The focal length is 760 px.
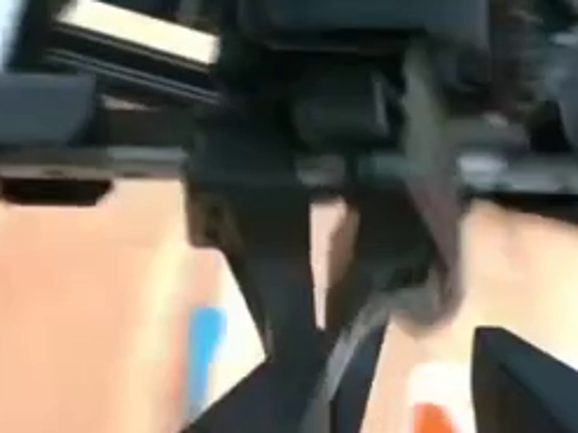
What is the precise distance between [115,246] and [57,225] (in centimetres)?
3.8

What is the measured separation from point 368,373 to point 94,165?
0.085 m

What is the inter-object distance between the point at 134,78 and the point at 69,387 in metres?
0.314

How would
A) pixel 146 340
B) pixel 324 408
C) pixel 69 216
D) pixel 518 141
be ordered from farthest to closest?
pixel 69 216 → pixel 146 340 → pixel 518 141 → pixel 324 408

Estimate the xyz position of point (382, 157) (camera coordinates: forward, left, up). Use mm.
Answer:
(183, -23, 14)

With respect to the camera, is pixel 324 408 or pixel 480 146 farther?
pixel 480 146

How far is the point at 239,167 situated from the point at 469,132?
2.39 inches

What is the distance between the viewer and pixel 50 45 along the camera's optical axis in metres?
0.620

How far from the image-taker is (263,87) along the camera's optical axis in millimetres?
184

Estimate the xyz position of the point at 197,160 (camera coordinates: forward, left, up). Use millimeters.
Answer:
(180, 21, 13)

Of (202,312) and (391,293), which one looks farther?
(202,312)

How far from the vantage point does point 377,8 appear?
138mm

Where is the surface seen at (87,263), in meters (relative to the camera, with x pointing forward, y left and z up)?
(0.458, 0.119, -0.028)

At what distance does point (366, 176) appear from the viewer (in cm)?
18.2

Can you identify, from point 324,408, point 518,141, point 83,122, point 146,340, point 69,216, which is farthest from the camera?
point 69,216

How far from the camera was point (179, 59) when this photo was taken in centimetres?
67.7

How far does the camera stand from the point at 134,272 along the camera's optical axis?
0.463 m

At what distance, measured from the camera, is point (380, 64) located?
6.99 inches

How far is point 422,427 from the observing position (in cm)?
34.2

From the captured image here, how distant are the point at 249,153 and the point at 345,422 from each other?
69 millimetres

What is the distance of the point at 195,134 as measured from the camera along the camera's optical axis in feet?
0.610

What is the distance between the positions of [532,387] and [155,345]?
356 mm
